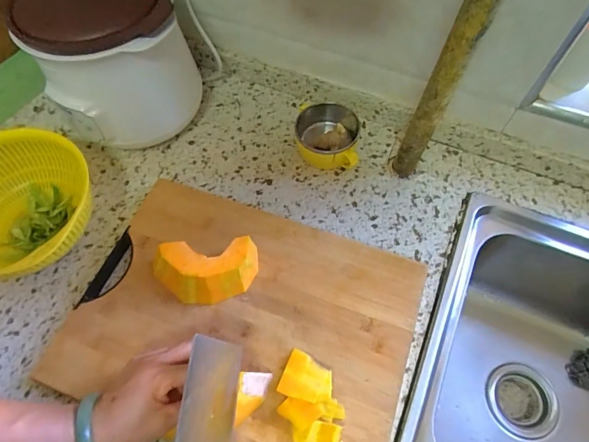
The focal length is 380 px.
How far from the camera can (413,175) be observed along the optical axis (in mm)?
589

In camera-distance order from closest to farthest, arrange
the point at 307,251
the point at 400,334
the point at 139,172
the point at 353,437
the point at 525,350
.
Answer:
the point at 353,437, the point at 400,334, the point at 307,251, the point at 139,172, the point at 525,350

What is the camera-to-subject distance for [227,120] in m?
0.647

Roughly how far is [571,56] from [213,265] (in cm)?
50.0

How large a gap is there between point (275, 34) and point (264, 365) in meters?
0.490

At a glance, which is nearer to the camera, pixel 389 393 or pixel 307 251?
pixel 389 393

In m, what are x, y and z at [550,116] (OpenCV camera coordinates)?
(0.348, -0.142, 0.524)

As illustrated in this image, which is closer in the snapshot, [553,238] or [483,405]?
[553,238]

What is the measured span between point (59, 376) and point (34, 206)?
0.258 m

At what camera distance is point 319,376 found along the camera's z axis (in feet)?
1.373

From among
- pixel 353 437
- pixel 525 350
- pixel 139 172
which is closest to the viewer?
pixel 353 437

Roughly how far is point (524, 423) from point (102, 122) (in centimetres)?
80.3

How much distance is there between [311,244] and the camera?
51.0cm

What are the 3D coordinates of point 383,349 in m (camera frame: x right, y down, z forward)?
(0.103, 0.149, 0.447)

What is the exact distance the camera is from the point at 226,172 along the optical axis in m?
0.598

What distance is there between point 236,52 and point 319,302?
1.473 ft

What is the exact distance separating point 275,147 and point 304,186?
3.47 inches

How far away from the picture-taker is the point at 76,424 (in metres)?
0.341

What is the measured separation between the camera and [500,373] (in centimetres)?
65.0

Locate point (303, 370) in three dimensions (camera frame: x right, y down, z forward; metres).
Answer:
(0.010, 0.165, 0.424)

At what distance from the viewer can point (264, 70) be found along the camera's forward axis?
661mm

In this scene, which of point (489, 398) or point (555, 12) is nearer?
point (555, 12)

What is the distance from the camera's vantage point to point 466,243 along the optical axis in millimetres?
536
